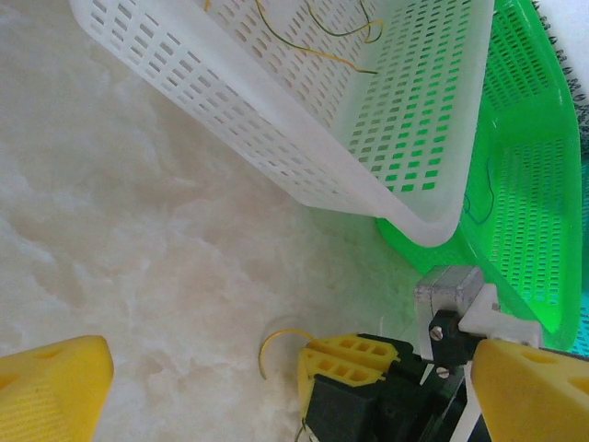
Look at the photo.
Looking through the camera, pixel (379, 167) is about 264 mm away.
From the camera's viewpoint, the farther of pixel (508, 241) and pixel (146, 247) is pixel (508, 241).
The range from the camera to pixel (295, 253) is 271 mm.
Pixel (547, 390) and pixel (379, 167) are 209 mm apart.
